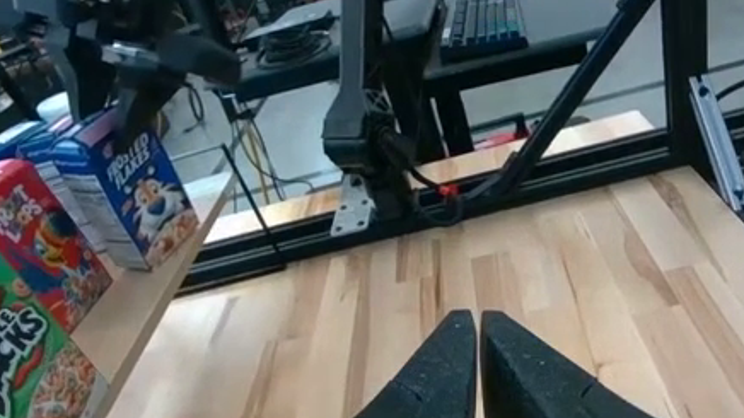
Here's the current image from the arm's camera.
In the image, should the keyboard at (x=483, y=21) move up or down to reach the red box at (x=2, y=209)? down
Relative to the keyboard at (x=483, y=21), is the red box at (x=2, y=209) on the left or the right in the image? left
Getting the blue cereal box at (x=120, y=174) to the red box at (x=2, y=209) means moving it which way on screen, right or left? left
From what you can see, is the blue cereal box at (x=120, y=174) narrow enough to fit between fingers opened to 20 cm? Yes
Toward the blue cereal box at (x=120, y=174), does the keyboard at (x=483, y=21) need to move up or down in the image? down
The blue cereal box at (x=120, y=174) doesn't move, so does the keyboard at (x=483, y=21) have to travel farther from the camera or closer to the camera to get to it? closer
